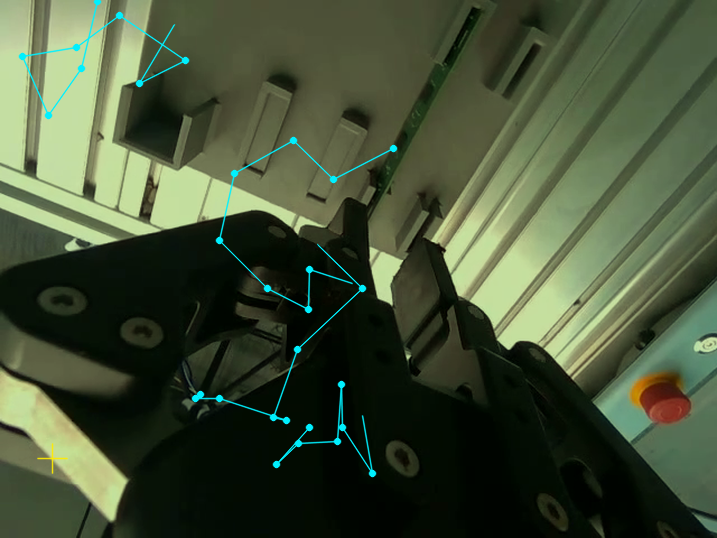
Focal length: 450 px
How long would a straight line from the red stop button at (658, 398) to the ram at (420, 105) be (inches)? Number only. 10.1
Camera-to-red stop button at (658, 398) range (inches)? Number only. 12.0
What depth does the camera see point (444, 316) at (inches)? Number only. 4.9
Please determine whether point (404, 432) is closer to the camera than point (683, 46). yep
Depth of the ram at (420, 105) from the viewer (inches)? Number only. 9.9
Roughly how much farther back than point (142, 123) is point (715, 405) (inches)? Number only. 3.2
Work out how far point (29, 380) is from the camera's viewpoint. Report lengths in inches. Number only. 2.5
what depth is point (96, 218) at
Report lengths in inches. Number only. 12.5
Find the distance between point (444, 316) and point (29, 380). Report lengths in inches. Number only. 3.7
